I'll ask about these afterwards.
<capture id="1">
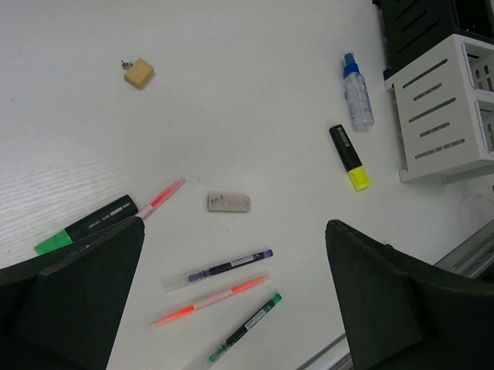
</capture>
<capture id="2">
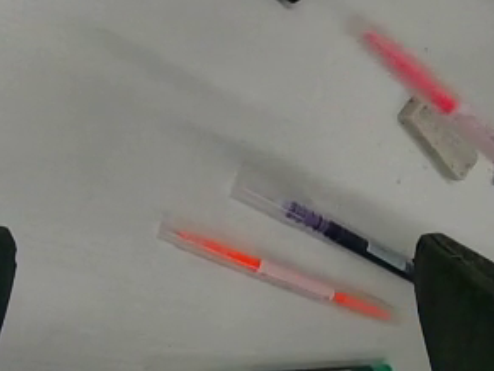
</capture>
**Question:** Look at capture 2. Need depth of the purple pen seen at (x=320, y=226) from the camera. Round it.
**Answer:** 34cm

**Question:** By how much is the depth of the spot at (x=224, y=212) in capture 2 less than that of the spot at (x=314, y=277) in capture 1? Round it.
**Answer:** 9cm

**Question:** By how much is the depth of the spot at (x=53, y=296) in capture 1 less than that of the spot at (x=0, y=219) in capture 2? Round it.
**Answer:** 19cm

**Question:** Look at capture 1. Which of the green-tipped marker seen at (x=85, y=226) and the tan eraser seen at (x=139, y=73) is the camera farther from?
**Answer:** the tan eraser

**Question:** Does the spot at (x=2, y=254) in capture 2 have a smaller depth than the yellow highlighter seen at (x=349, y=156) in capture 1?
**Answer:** yes

